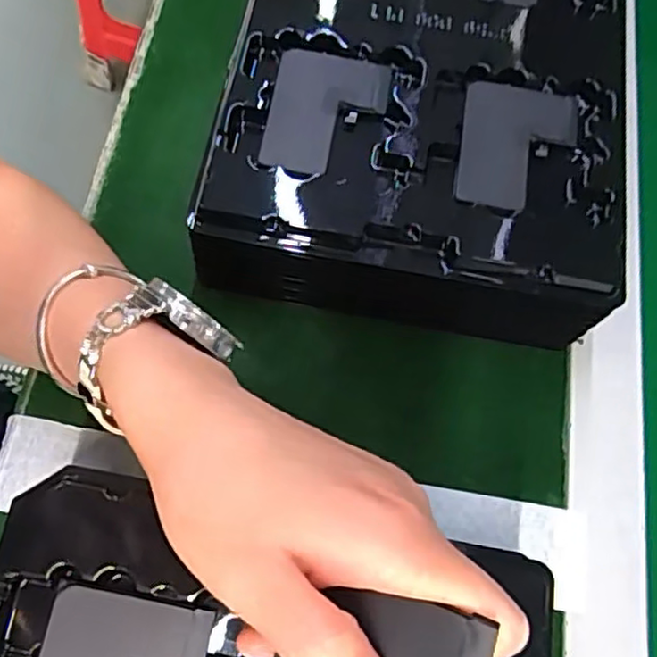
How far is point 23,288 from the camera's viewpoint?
30.8cm

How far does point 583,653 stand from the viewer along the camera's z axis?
1.077 feet

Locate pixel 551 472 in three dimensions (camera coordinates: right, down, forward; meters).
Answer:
(0.118, 0.078, 0.360)

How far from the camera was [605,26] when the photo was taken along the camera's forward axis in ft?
1.26

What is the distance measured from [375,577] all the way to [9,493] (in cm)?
23.2

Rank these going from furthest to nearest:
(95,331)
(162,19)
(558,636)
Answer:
(162,19)
(558,636)
(95,331)

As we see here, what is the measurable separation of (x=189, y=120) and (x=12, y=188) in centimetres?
12.7

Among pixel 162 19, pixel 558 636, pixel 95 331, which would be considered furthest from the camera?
pixel 162 19

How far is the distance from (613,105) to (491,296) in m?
0.12

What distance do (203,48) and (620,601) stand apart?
418mm

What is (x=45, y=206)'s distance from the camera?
33.2cm

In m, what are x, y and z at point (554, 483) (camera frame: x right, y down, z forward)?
(0.119, 0.083, 0.359)

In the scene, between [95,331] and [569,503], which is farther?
[569,503]

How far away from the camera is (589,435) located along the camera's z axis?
368 millimetres

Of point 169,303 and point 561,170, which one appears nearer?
point 169,303

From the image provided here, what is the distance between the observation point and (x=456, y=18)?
1.236 ft

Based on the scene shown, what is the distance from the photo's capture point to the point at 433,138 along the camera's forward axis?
1.138 ft

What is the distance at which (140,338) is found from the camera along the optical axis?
0.24m

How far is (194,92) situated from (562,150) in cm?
23.1

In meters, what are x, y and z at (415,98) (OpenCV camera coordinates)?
(0.045, -0.122, 0.358)

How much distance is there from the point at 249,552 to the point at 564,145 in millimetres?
281

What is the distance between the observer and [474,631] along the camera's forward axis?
0.17m
